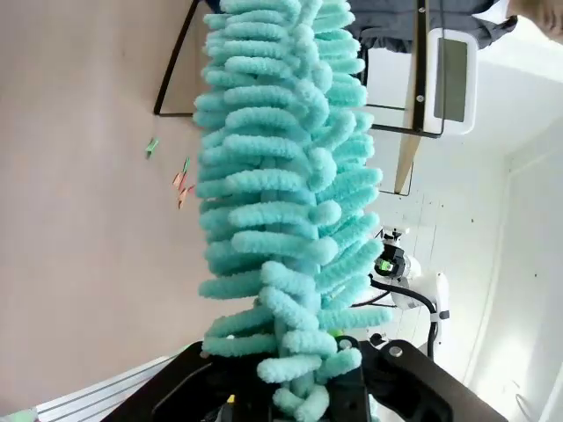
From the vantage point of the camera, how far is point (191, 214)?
0.56m

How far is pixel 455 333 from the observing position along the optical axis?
3810mm

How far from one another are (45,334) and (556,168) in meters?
3.97

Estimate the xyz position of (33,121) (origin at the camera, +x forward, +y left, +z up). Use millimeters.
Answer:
(233, 255, 106)

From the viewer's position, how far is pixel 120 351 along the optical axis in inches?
15.87

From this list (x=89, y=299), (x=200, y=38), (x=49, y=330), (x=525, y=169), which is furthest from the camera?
(x=525, y=169)

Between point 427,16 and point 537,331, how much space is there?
328.3 cm

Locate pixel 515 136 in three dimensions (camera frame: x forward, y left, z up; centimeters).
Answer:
(320.4, -290.5, 115.8)

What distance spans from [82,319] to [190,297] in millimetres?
267

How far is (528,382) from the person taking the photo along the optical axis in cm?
214.3

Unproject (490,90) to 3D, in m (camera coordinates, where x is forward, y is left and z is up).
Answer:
(2.576, -2.071, 1.406)

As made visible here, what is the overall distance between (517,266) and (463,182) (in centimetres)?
146.7

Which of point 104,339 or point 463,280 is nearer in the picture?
point 104,339

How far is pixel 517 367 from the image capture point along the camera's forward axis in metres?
2.44

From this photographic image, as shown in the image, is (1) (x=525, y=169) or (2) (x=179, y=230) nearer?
(2) (x=179, y=230)

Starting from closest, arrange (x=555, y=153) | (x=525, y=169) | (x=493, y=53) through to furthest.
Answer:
(x=493, y=53), (x=555, y=153), (x=525, y=169)

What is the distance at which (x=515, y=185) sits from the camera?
3589 millimetres

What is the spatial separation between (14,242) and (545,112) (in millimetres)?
3976

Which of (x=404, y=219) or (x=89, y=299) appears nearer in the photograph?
(x=89, y=299)

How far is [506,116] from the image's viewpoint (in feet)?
9.51

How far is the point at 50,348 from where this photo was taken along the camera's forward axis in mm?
279

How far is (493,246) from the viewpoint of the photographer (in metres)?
3.79

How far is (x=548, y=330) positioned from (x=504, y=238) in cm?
184.0
